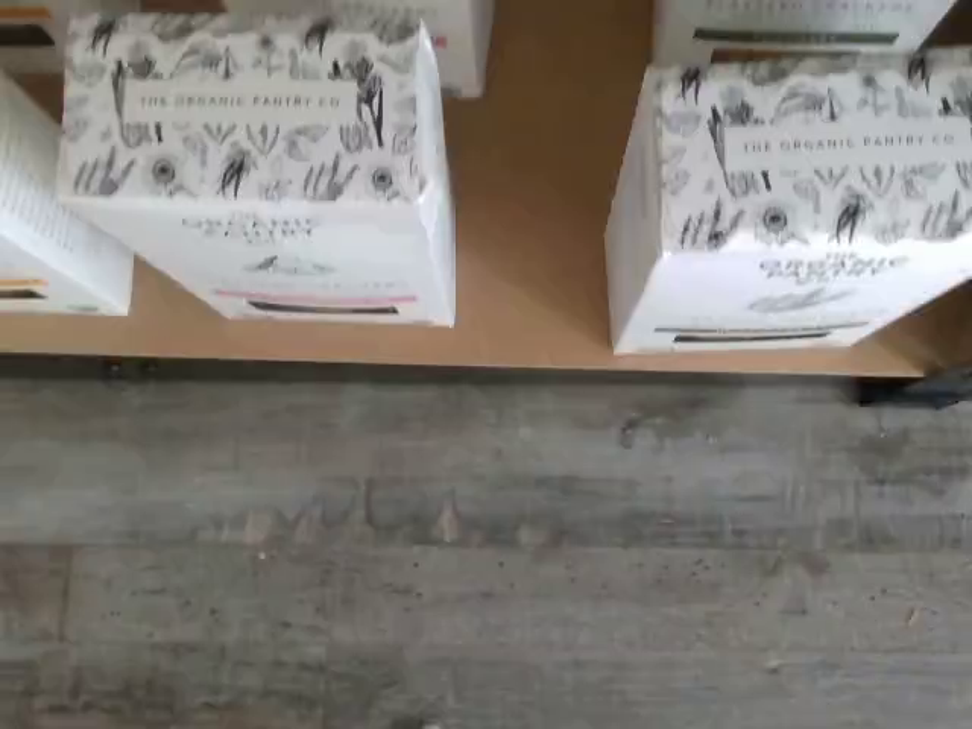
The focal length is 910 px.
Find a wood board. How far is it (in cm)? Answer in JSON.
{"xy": [535, 151], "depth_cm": 49.1}
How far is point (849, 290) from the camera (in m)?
0.343
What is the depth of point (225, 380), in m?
0.545
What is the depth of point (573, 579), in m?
0.521
